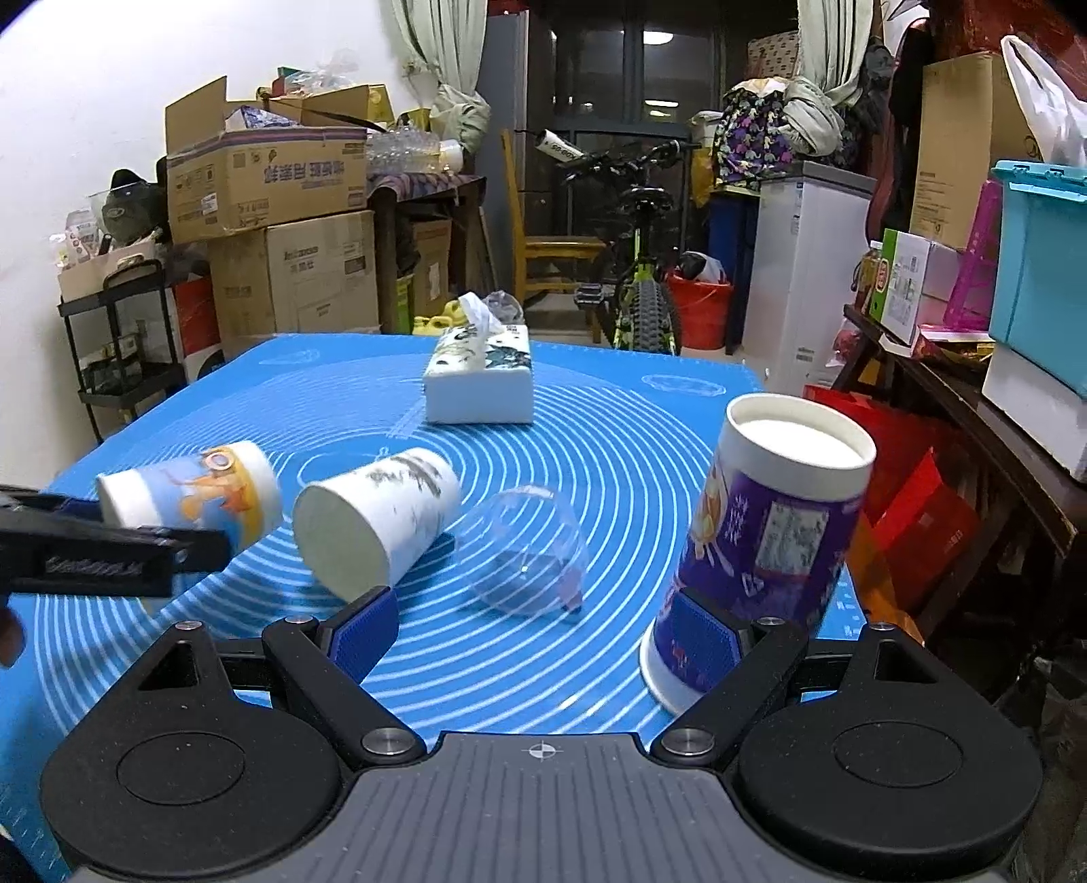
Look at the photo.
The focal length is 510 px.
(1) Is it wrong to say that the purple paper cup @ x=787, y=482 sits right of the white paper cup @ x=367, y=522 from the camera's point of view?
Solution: no
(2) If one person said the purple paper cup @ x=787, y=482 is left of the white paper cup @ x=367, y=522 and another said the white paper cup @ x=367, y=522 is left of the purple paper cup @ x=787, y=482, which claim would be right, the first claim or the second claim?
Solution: the second claim
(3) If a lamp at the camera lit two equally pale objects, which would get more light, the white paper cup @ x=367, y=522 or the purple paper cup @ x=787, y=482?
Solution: the purple paper cup
